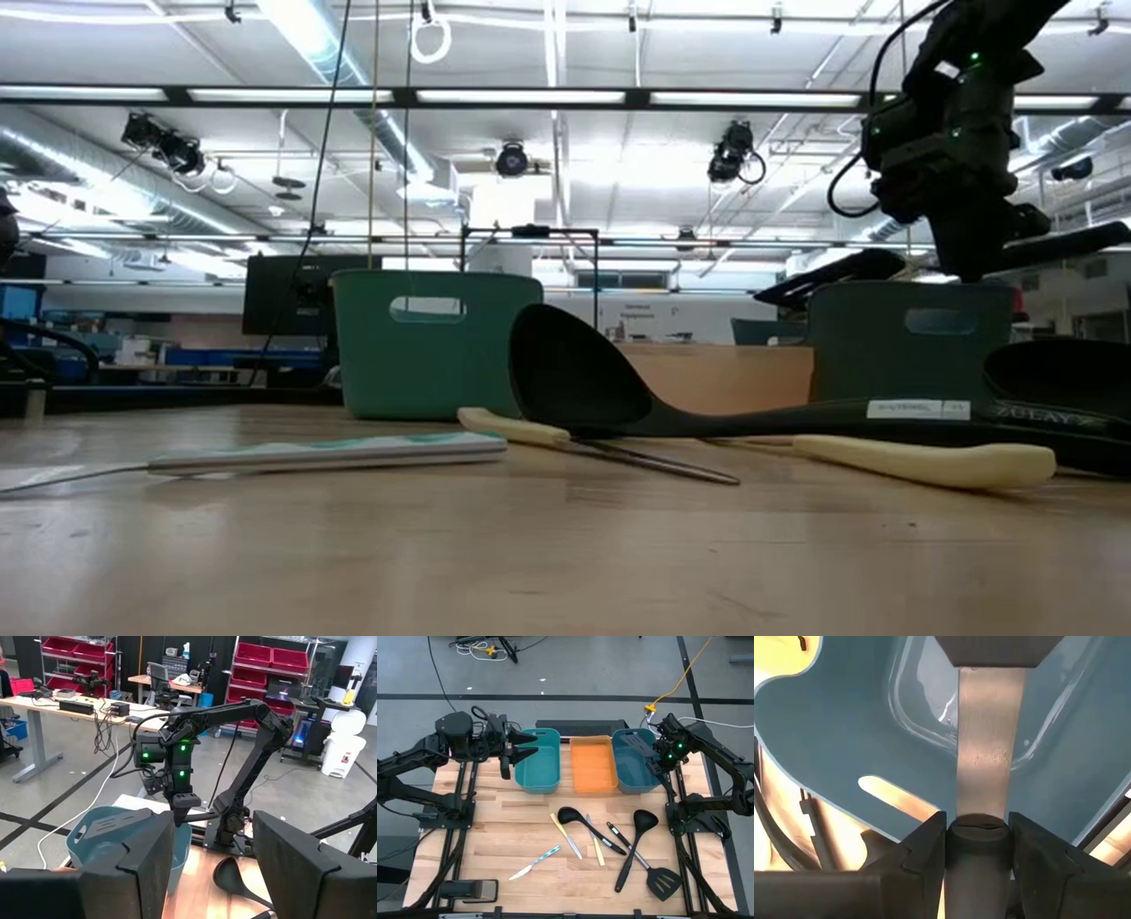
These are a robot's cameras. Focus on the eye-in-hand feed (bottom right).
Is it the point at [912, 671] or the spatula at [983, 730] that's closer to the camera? The spatula at [983, 730] is in front.
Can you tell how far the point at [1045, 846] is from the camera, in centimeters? It's roughly 7.3 cm from the lens.
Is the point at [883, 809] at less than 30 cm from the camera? Yes
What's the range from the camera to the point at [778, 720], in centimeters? It's 15.1 cm away.
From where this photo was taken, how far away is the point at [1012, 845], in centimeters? The point at [1012, 845] sits about 9.0 cm away.
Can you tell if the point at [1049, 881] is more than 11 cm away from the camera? No
